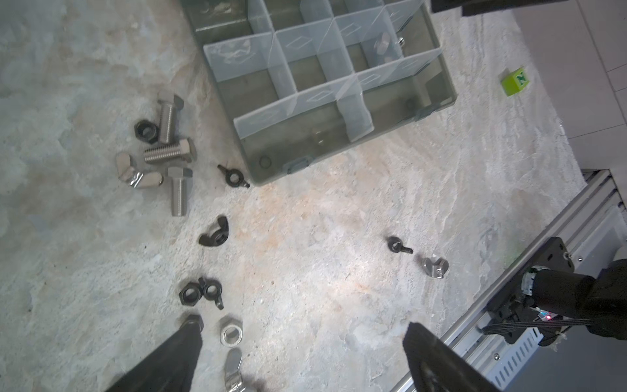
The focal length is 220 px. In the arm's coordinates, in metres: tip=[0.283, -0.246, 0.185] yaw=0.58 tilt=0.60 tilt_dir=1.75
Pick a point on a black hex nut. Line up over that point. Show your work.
Black hex nut: at (146, 131)
Going straight down, the gripper lands at: (262, 265)
Error right in the picture ≈ -0.128 m
Error up in the picture ≈ 0.142 m
Picture right, in the arm's axes = (cos(yaw), sin(yaw)) = (cos(0.58), sin(0.58)) = (0.836, 0.548)
Picture up, in the arm's axes = (-sin(yaw), cos(yaw)) = (-0.548, 0.836)
Move = error right · picture right + error up · picture up = -0.128 · (0.836, 0.548) + 0.142 · (-0.548, 0.836) = (-0.185, 0.049) m
Target = tip + move = (0.283, -0.246) + (-0.185, 0.049) = (0.098, -0.197) m
Length of the move = √((-0.185)² + 0.049²) = 0.191 m
Lined up already (within 0.02 m)? 0.191 ≥ 0.02, so no
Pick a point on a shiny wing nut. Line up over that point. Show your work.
Shiny wing nut: at (136, 175)
Going straight down, the gripper lands at: (262, 265)
Error right in the picture ≈ -0.131 m
Error up in the picture ≈ 0.094 m
Picture right, in the arm's axes = (cos(yaw), sin(yaw)) = (cos(0.58), sin(0.58)) = (0.836, 0.548)
Picture up, in the arm's axes = (-sin(yaw), cos(yaw)) = (-0.548, 0.836)
Move = error right · picture right + error up · picture up = -0.131 · (0.836, 0.548) + 0.094 · (-0.548, 0.836) = (-0.161, 0.007) m
Target = tip + move = (0.283, -0.246) + (-0.161, 0.007) = (0.122, -0.239) m
Length of the move = √((-0.161)² + 0.007²) = 0.161 m
Lined up already (within 0.02 m)? 0.161 ≥ 0.02, so no
